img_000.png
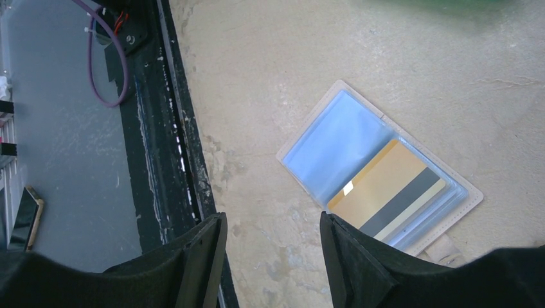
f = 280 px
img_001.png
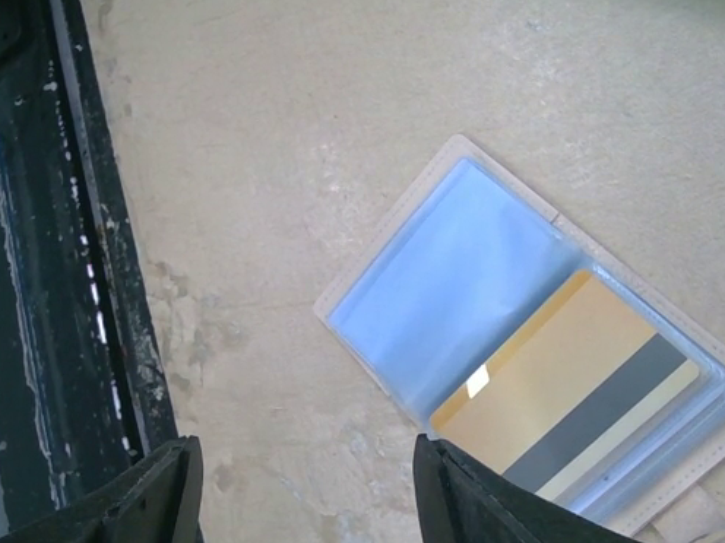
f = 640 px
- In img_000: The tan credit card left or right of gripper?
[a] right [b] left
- [a] right
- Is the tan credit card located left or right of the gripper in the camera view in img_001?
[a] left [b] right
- [b] right
